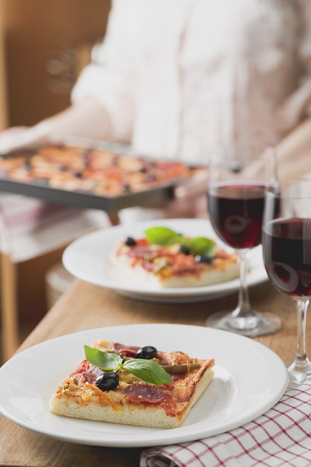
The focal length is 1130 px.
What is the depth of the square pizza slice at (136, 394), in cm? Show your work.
Endpoints: (68, 377), (203, 392)
Real size ~ 11.7 cm
Size in pixels = sqrt((203 - 68)**2 + (392 - 377)**2) = 136 px
Depth = focal length * real size / size in pixels = 1130 * 11.7 / 136 = 97.2 cm
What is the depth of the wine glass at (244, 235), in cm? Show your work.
Endpoints: (267, 149), (272, 333)
Real size ~ 19.8 cm
Size in pixels = sqrt((272 - 267)**2 + (333 - 149)**2) = 184 px
Depth = focal length * real size / size in pixels = 1130 * 19.8 / 184 = 121.6 cm
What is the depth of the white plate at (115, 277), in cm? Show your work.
Endpoints: (62, 260), (263, 261)
Real size ~ 23.9 cm
Size in pixels = sqrt((263 - 62)**2 + (261 - 260)**2) = 201 px
Depth = focal length * real size / size in pixels = 1130 * 23.9 / 201 = 134.4 cm
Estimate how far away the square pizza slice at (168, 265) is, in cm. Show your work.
Endpoints: (113, 259), (238, 270)
Real size ~ 14.8 cm
Size in pixels = sqrt((238 - 113)**2 + (270 - 259)**2) = 125 px
Depth = focal length * real size / size in pixels = 1130 * 14.8 / 125 = 133.8 cm
